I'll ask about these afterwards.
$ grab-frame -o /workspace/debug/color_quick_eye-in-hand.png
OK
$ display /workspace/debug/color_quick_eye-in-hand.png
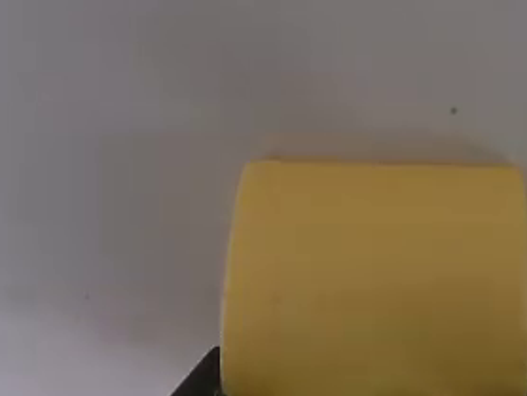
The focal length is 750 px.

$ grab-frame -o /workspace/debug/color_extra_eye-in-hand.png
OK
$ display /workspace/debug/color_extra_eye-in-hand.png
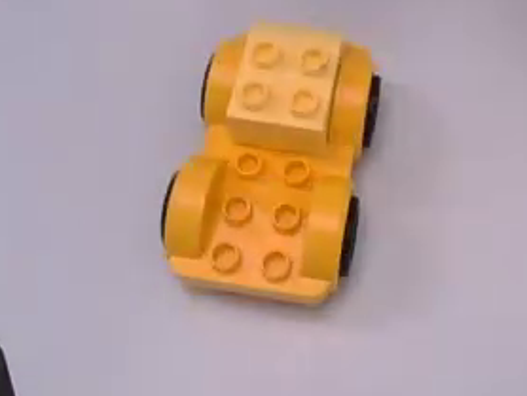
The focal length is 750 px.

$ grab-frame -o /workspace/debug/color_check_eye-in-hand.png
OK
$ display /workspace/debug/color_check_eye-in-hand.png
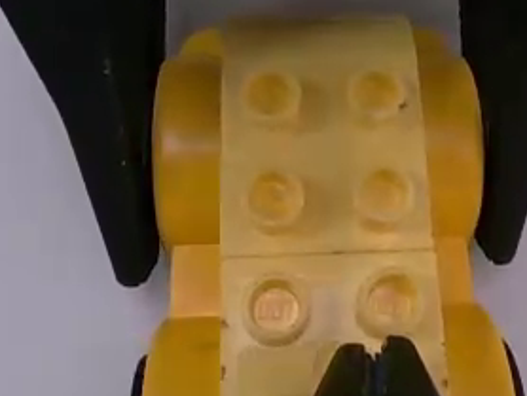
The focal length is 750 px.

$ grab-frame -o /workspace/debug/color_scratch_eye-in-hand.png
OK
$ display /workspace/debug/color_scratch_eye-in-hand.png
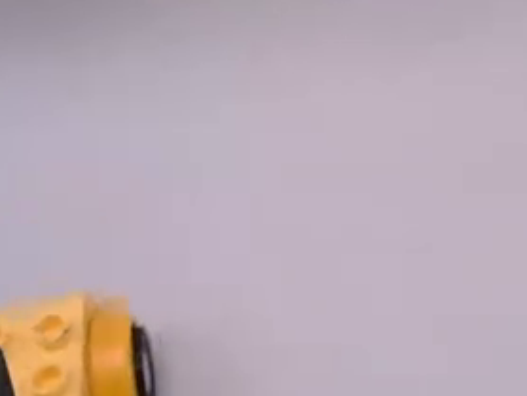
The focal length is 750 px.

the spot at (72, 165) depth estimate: 0.328 meters
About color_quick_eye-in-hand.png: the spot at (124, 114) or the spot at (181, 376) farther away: The spot at (181, 376)
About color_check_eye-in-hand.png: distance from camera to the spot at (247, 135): 0.113 meters
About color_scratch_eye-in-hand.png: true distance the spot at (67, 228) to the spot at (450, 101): 0.179 meters
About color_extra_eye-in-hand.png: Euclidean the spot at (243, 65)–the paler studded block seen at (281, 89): 0.016 meters
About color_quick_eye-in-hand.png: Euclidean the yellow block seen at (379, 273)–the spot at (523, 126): 0.023 meters
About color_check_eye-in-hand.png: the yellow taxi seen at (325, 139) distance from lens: 0.112 meters
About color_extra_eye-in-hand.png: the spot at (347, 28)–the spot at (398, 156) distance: 0.060 meters
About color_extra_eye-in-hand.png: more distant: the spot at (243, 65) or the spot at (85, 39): The spot at (85, 39)
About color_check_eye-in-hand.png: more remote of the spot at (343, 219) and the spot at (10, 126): The spot at (10, 126)
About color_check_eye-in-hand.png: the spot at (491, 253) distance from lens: 0.130 meters
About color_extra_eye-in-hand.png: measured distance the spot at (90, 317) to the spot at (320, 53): 0.116 meters
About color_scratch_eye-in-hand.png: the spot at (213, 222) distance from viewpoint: 0.301 meters
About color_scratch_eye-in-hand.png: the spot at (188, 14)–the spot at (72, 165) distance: 0.126 meters
